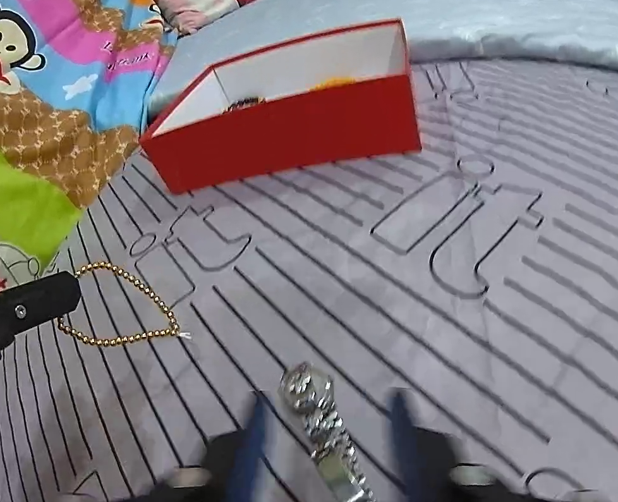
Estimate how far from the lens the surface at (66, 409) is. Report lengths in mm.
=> 218 mm
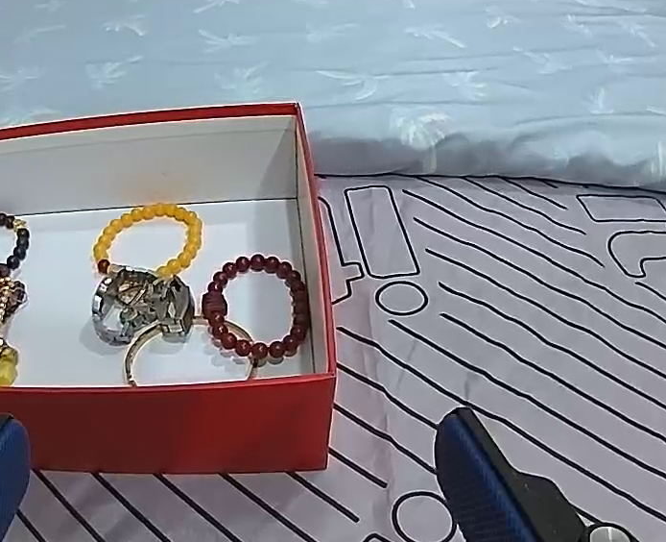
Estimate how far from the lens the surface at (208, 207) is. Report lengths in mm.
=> 351 mm
